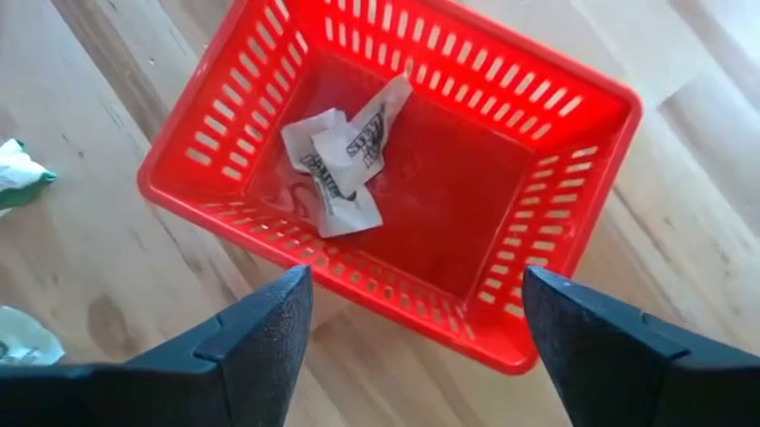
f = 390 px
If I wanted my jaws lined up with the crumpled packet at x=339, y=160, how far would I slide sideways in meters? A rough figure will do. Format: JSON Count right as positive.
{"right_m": -0.03}
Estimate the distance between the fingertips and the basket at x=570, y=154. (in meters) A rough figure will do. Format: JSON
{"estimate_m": 0.10}
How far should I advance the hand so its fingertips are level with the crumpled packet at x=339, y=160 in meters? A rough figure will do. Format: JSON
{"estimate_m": 0.08}
